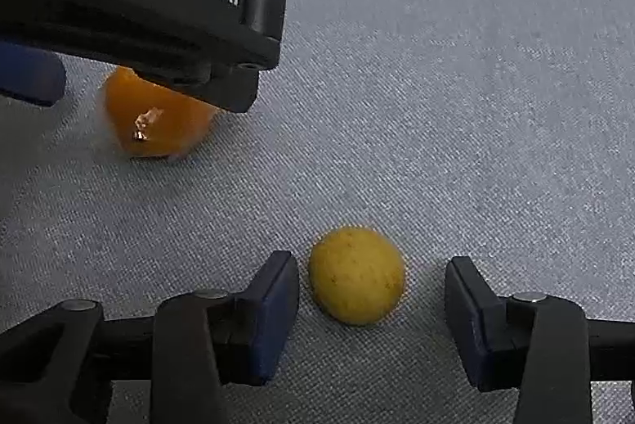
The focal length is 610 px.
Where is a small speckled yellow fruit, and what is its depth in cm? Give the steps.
Pixel: (358, 272)
Edge pixels: (345, 227), (369, 323)
Size in pixels = √((369 − 345)² + (323 − 227)²) = 99 px
True size ≈ 2.7 cm
Depth = focal length × true size ÷ size in pixels = 610 × 2.7 ÷ 99 = 16.6 cm
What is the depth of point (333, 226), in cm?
18.8
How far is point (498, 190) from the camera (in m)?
0.195
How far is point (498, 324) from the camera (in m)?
0.100
